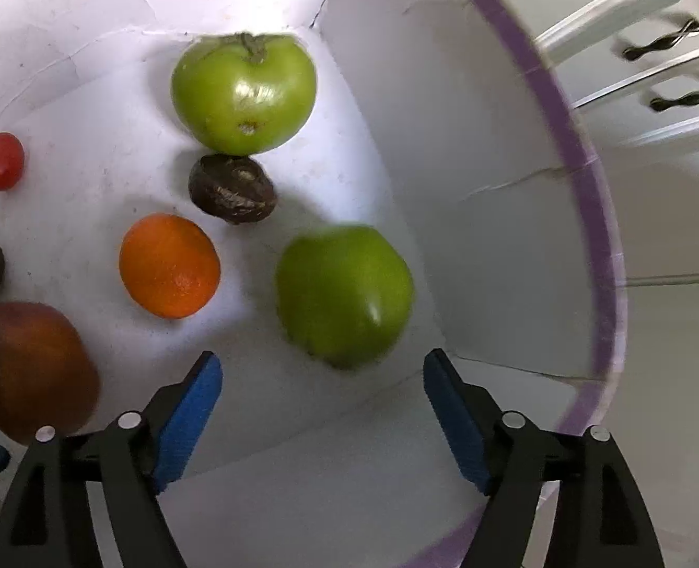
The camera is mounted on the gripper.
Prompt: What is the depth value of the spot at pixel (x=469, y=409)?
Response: Approximately 0.076 meters.

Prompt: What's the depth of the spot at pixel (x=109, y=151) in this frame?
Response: Approximately 0.117 meters.

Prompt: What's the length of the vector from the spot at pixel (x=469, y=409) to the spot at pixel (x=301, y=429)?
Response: Approximately 0.108 meters.

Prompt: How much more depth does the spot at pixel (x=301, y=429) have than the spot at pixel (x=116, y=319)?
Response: Approximately 0.035 meters.

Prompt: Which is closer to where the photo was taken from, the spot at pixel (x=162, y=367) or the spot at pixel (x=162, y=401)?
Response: The spot at pixel (x=162, y=401).

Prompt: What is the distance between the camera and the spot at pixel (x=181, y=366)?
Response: Approximately 0.134 meters.

